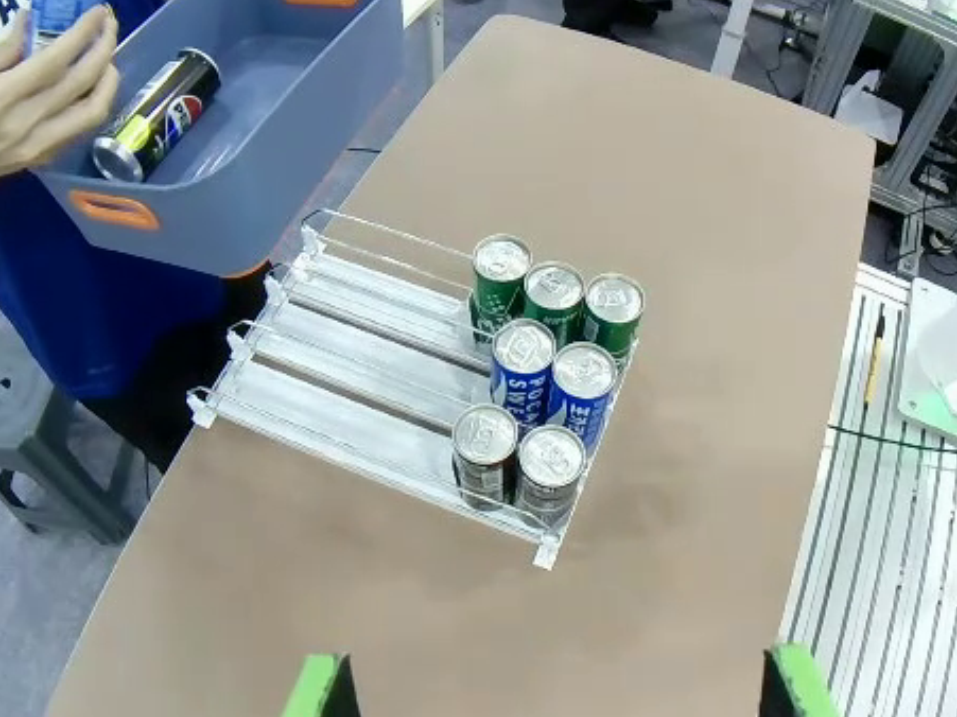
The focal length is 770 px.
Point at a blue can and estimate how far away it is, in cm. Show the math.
Location: (523, 344)
Opposite edges: (493, 372), (548, 375)
Size in the image = sqrt((548 - 493)^2 + (375 - 372)^2) = 55 px
Actual size: about 4.5 cm
Distance = focal length * actual size / size in the image = 770 * 4.5 / 55 = 63.0 cm
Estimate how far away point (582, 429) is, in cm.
64.3
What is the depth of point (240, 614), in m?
0.627
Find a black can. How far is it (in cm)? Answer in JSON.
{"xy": [168, 102], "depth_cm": 49.1}
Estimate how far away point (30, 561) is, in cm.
143.8
